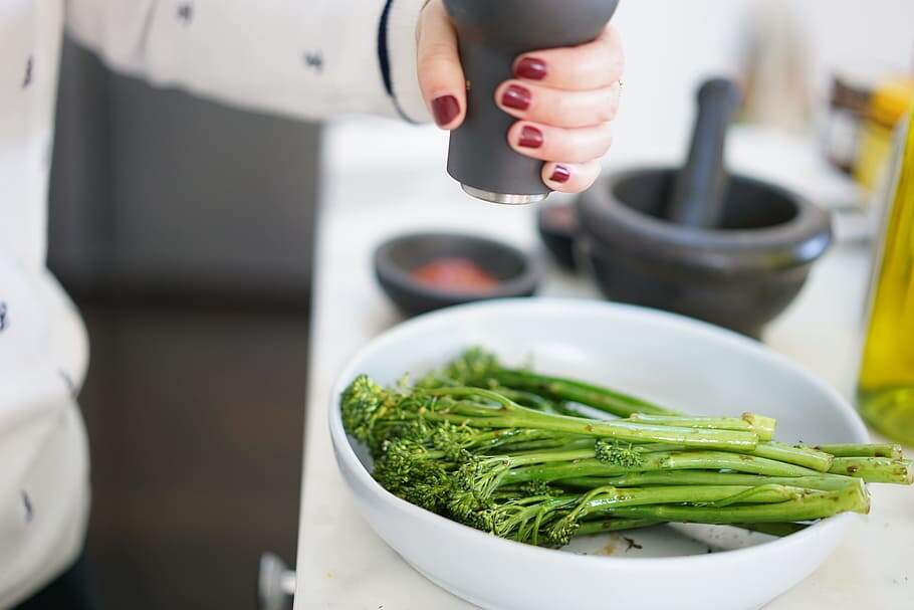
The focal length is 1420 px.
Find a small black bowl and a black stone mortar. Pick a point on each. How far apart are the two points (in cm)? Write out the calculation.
Small black bowl: pixel (449, 246), depth: about 87.2 cm
Black stone mortar: pixel (703, 231), depth: about 79.3 cm
Difference in the image plane: about 14.2 cm
Depth difference = 87.2 - 79.3 = 7.9 cm
Distance = sqrt(difference in the image plane^2 + depth difference^2) = sqrt(14.2^2 + 7.9^2) = 16.2 cm
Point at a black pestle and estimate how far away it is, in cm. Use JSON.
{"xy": [705, 159], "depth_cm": 81.5}
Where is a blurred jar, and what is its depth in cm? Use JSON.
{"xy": [847, 118], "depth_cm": 102.8}
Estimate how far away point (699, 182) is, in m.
0.816
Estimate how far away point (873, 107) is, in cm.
98.0
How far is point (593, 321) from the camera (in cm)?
76.3
